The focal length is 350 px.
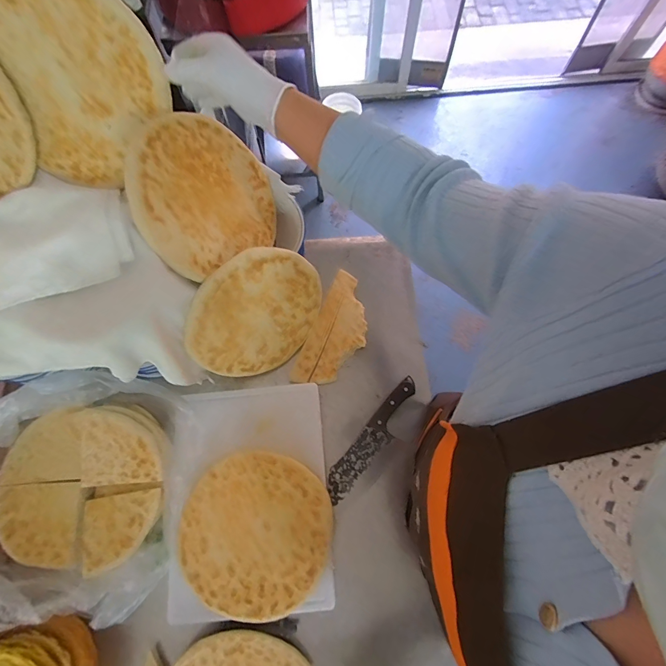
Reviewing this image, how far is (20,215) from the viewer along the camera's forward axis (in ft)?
1.58

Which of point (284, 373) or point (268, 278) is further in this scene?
point (284, 373)

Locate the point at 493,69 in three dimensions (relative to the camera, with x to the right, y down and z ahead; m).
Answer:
(0.871, -1.431, 1.921)

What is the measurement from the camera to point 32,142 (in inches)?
19.02

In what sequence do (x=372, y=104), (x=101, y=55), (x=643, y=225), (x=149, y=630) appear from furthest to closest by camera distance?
(x=372, y=104) → (x=149, y=630) → (x=101, y=55) → (x=643, y=225)

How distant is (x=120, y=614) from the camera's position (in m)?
0.58

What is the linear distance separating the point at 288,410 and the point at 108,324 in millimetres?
330

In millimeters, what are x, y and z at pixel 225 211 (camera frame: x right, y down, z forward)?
(-172, -195, 569)

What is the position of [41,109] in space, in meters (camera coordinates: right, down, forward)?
(-0.393, -0.301, 0.478)

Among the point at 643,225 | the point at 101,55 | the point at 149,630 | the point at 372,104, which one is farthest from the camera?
the point at 372,104

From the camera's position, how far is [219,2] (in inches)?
30.49

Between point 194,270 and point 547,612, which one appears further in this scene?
point 194,270

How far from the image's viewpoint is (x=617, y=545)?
17.1 cm

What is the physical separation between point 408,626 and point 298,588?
20.2cm

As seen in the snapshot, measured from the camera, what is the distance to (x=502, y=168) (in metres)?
1.77

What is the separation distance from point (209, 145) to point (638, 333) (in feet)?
1.88

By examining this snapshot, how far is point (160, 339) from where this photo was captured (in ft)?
1.70

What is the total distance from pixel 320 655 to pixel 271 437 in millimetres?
366

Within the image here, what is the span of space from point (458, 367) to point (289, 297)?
0.36 meters

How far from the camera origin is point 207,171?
1.769 feet

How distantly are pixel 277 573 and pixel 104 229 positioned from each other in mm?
588

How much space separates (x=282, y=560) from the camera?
1.935 feet
